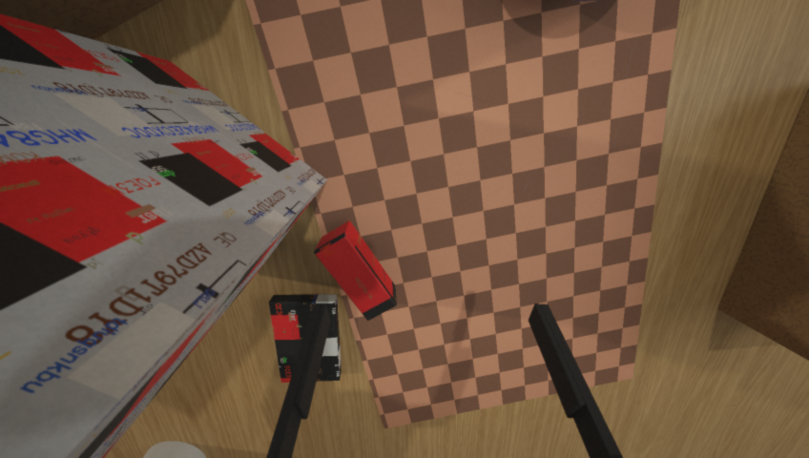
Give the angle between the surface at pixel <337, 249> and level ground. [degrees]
0°
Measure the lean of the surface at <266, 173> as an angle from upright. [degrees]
0°
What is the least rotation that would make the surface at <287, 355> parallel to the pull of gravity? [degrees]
90°
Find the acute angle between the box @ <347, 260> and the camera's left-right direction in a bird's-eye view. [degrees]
60°
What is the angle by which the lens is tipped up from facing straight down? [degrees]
21°
